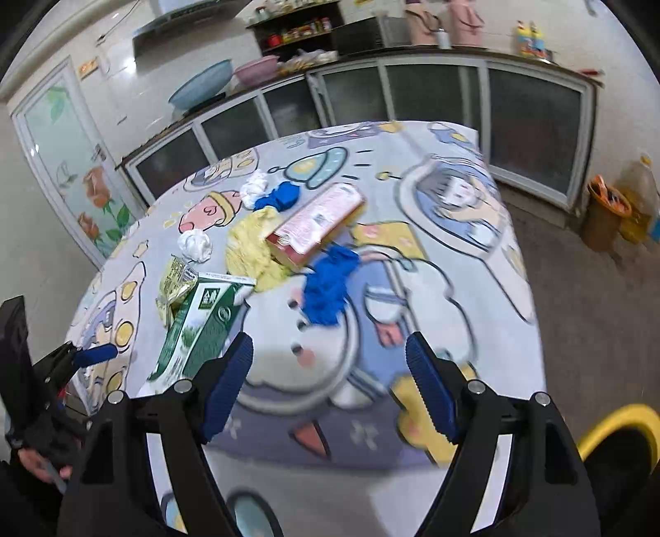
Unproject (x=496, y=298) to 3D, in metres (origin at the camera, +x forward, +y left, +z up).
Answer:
(0.196, -0.151, -0.028)

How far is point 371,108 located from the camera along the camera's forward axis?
4.340 ft

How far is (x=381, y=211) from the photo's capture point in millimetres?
316

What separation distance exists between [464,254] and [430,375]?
189mm

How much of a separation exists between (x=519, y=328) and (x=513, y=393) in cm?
6.3

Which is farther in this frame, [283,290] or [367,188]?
[367,188]

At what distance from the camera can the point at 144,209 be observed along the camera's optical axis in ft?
5.588

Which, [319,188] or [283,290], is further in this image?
[319,188]

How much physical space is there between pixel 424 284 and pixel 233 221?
31.5 centimetres

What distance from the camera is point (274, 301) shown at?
261 millimetres

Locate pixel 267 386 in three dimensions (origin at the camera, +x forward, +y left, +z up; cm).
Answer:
(19.6, 5.4, -10.0)

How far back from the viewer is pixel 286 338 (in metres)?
0.226

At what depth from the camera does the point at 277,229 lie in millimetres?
281

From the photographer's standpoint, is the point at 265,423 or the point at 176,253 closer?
the point at 265,423

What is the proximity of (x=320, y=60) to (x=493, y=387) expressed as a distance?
2123mm

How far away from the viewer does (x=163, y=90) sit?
4.227ft

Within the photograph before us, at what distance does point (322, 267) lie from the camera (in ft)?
0.816

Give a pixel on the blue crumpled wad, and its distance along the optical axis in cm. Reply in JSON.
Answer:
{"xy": [327, 284], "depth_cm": 22.4}
